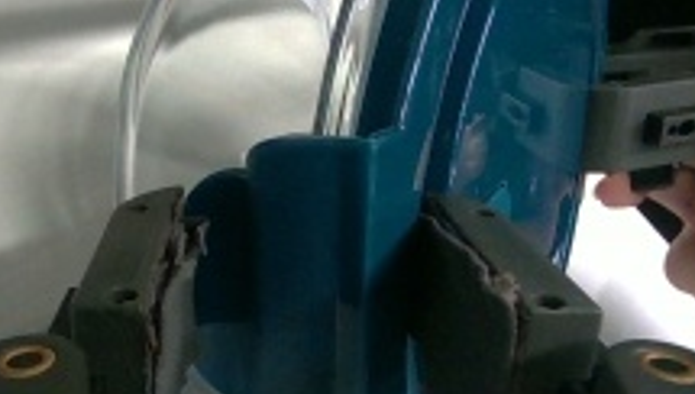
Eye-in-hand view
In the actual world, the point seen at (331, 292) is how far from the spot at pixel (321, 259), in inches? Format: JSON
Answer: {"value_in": 0.2}
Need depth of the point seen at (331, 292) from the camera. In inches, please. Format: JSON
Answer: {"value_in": 3.8}
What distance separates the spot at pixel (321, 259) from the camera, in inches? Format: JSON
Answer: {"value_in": 3.8}
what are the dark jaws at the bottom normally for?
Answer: gripping and holding objects
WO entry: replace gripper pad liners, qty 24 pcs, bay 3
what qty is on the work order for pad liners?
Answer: 24 pcs
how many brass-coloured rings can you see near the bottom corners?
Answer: There are two, one in each bottom corner.
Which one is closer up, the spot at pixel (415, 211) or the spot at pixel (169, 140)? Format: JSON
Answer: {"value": "spot at pixel (415, 211)"}
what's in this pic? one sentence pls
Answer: A close-up of two dark gripper jaws with worn padding around a glossy blue part, with shiny clear or metallic surfaces behind it and part of a hand at the right.
